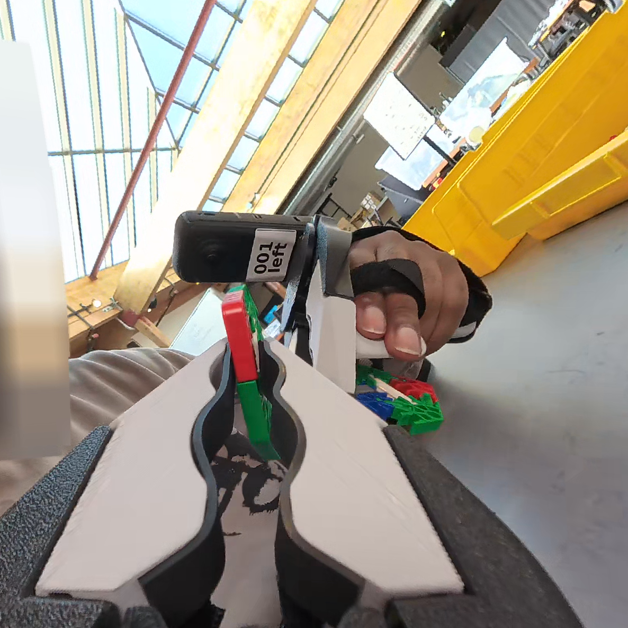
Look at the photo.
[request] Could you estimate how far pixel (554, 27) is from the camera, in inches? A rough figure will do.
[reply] 231 in.
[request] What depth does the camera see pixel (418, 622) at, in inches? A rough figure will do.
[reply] 2 in.
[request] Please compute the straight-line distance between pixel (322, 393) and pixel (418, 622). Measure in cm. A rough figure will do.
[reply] 6 cm.
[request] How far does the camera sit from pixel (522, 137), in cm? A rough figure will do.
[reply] 52 cm.
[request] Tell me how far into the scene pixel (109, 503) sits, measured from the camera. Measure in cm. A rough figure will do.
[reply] 7 cm.
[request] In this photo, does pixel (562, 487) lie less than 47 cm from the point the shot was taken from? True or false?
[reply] True.
